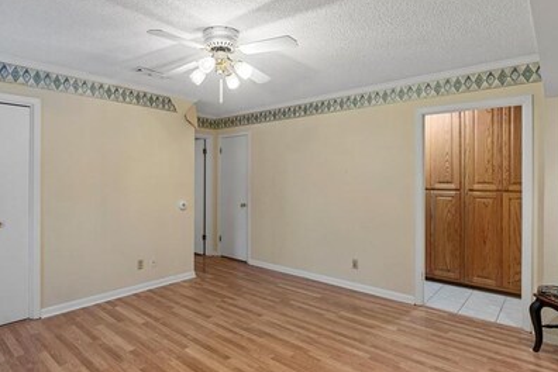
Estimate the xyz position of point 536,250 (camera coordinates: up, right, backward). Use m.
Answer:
(-0.54, 2.12, -3.28)

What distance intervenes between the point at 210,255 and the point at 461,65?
4297mm

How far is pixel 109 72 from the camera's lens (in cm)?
332

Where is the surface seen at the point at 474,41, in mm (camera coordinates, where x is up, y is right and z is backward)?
(1082, 1421, -2827)

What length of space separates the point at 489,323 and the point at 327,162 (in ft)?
7.38

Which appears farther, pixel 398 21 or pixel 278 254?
pixel 278 254

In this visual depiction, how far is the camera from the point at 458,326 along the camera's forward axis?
3383mm

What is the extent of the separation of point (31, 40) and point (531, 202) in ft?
14.0

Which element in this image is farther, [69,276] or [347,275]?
[347,275]

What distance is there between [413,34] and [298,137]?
7.46 feet

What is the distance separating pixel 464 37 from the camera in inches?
108

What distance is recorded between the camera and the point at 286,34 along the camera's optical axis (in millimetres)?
2558

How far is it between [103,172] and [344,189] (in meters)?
2.75

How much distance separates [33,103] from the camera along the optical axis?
296 cm

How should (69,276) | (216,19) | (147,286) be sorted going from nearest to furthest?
1. (216,19)
2. (69,276)
3. (147,286)

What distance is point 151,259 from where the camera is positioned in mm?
4033

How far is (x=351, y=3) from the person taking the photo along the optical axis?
7.01 ft

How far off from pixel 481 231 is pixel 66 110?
4834 mm

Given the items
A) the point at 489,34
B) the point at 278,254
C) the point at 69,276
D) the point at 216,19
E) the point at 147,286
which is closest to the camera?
the point at 216,19

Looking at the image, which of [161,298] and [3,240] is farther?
[161,298]

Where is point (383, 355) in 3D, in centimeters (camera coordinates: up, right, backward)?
(-125, 74, -273)

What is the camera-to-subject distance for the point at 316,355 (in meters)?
2.67

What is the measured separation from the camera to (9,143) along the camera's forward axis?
284cm
